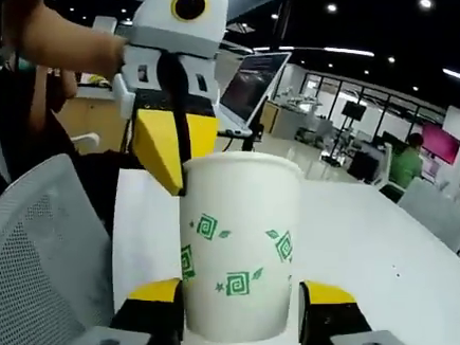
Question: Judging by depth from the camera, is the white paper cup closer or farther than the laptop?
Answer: closer

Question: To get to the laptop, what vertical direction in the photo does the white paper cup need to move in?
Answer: up

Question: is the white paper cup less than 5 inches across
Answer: yes

